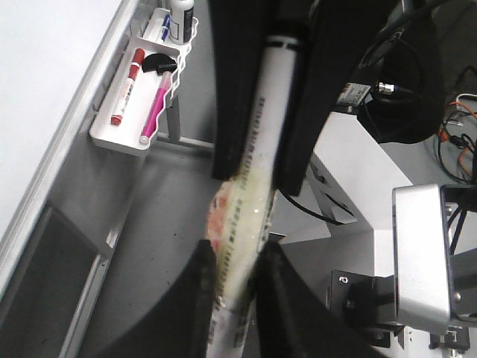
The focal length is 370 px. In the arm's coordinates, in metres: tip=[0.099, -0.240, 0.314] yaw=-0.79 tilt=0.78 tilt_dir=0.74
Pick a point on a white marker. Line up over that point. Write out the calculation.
White marker: at (268, 112)
Going straight down, the gripper lands at: (237, 268)
Gap right in the picture ≈ 0.006 m
Gap up in the picture ≈ 0.039 m
Picture right, in the arm's axes = (cos(yaw), sin(yaw)) = (cos(-0.79), sin(-0.79)) = (0.704, -0.710)
Picture up, in the arm's axes = (-sin(yaw), cos(yaw)) = (0.710, 0.704)
Move = gap right × picture right + gap up × picture up = 0.006 × (0.704, -0.710) + 0.039 × (0.710, 0.704) = (0.032, 0.023) m
Target = tip + move = (0.099, -0.240) + (0.032, 0.023) = (0.131, -0.217) m
Distance to move = √(0.032² + 0.023²) = 0.039 m
Already lined up (within 0.02 m)? 0.039 ≥ 0.02, so no
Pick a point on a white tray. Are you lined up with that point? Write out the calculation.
White tray: at (112, 142)
Going straight down, the gripper lands at: (237, 268)
Gap right in the picture ≈ -0.152 m
Gap up in the picture ≈ 0.213 m
Picture right, in the arm's axes = (cos(yaw), sin(yaw)) = (cos(-0.79), sin(-0.79)) = (0.704, -0.710)
Picture up, in the arm's axes = (-sin(yaw), cos(yaw)) = (0.710, 0.704)
Move = gap right × picture right + gap up × picture up = -0.152 × (0.704, -0.710) + 0.213 × (0.710, 0.704) = (0.044, 0.258) m
Target = tip + move = (0.099, -0.240) + (0.044, 0.258) = (0.143, 0.018) m
Distance to move = √(0.044² + 0.258²) = 0.262 m
Lined up (within 0.02 m)? 0.262 ≥ 0.02, so no
